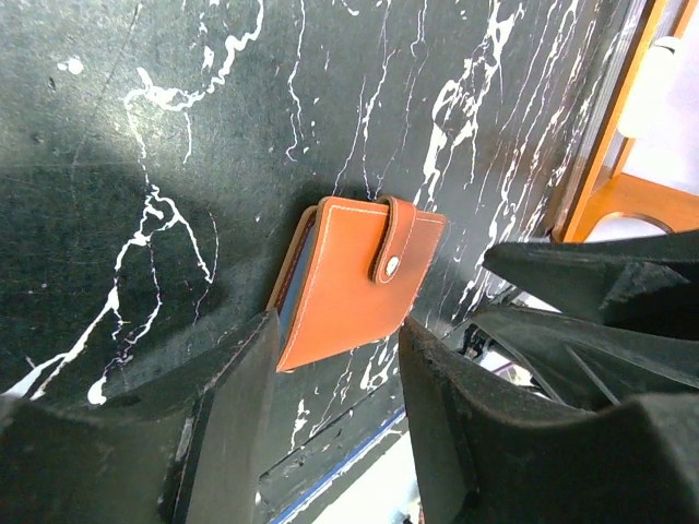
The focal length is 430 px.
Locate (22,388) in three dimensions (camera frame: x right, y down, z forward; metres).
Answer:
(-0.084, 0.032, 0.110)

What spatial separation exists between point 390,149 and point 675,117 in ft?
1.960

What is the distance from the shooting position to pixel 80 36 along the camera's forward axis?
86 mm

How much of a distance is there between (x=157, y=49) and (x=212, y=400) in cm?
8.0

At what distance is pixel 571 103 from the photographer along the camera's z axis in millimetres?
369

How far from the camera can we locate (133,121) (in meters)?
0.101

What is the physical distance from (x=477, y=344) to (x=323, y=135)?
39.6cm

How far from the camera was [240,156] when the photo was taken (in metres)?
0.130

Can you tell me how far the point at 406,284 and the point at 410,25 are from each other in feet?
0.401

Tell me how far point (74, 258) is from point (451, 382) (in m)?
0.094

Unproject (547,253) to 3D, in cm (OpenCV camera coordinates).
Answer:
(8.9, -0.5, 18.5)

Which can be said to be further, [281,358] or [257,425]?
[281,358]

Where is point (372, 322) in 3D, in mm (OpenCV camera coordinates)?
(16, 29, 219)

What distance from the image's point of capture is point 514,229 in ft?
1.369

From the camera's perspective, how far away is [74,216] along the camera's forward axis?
10.1cm

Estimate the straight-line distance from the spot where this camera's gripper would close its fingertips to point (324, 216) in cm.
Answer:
3.7

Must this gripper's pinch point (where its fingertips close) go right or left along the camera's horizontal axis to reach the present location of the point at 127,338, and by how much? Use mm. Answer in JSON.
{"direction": "left", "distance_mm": 63}

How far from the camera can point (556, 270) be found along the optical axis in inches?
7.41

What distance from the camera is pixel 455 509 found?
73 mm

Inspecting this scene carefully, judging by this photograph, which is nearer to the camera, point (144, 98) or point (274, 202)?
point (144, 98)

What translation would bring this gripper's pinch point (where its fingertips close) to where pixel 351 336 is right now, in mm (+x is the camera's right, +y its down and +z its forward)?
(6, 16, 59)

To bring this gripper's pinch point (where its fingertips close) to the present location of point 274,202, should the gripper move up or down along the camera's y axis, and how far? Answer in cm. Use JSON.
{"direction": "up", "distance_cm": 4.1}

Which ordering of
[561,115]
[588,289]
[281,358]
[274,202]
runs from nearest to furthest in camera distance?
[274,202], [281,358], [588,289], [561,115]

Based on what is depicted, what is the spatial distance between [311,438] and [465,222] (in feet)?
0.589

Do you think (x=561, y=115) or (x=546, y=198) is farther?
(x=546, y=198)

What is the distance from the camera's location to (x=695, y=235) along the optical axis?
0.172 metres

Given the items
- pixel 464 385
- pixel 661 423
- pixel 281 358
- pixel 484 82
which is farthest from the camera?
pixel 484 82
